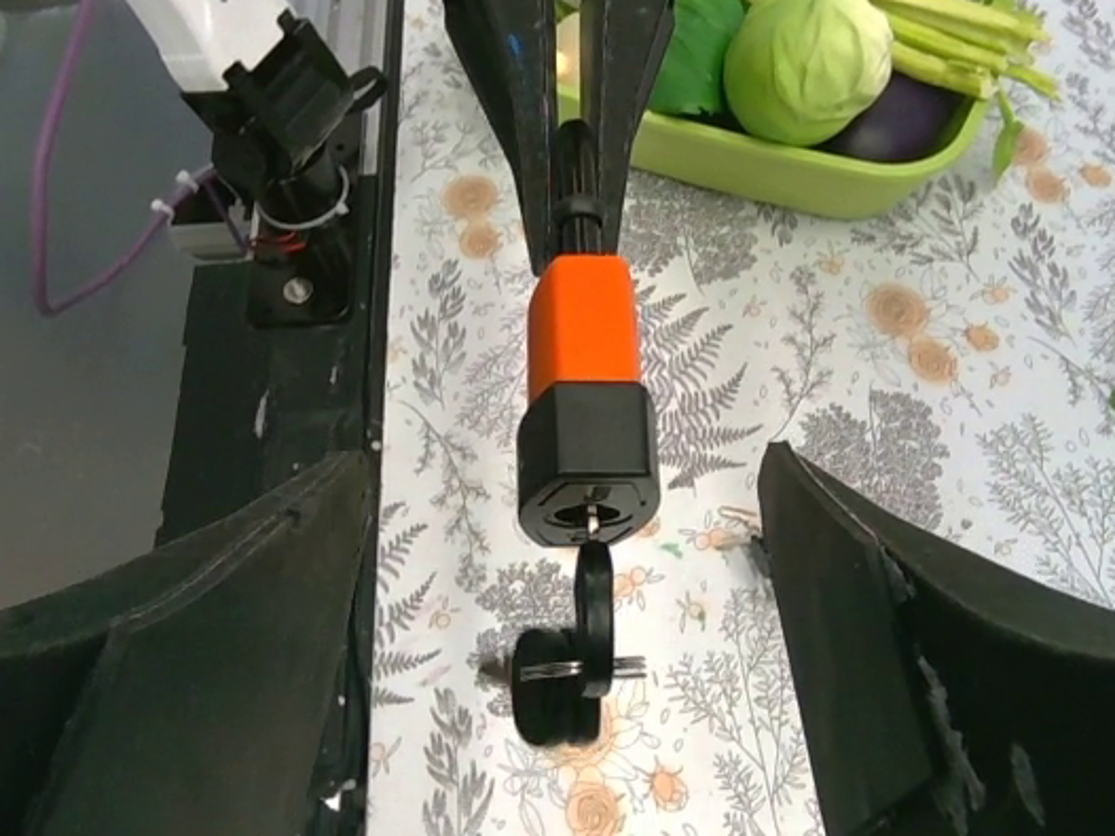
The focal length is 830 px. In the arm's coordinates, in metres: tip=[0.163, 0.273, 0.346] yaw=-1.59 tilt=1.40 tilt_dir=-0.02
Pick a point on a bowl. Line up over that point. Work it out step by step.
Bowl: at (832, 185)
Where the gripper would land: (564, 469)
Gap right in the picture ≈ 0.159 m
Gap up in the picture ≈ 0.302 m
Picture right, in the arm's axes = (cos(yaw), sin(yaw)) = (cos(-1.59), sin(-1.59)) = (-0.019, -1.000)
Picture up, in the arm's axes = (-sin(yaw), cos(yaw)) = (1.000, -0.019)
Move = gap right × picture right + gap up × picture up = 0.159 × (-0.019, -1.000) + 0.302 × (1.000, -0.019) = (0.299, -0.165) m
Goal = tip + move = (0.163, 0.273) + (0.299, -0.165) = (0.462, 0.108) m
Distance to move = √(0.299² + (-0.165)²) = 0.342 m
Lined up to begin with (within 0.02 m)? 0.342 ≥ 0.02, so no
